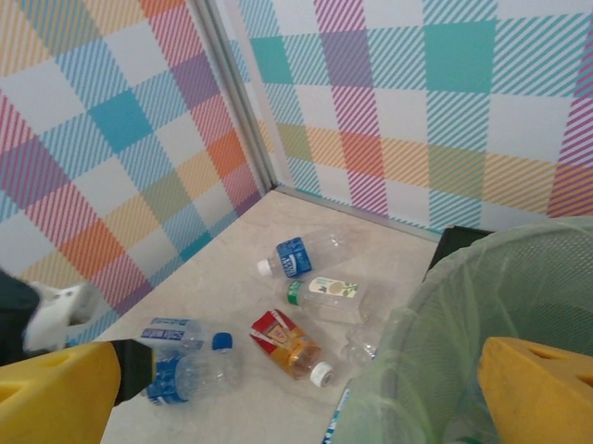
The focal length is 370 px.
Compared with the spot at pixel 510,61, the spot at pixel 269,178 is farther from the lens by 19.9 inches.
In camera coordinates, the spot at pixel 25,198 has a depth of 22.9 inches.
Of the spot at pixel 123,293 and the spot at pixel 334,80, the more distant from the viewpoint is the spot at pixel 123,293.
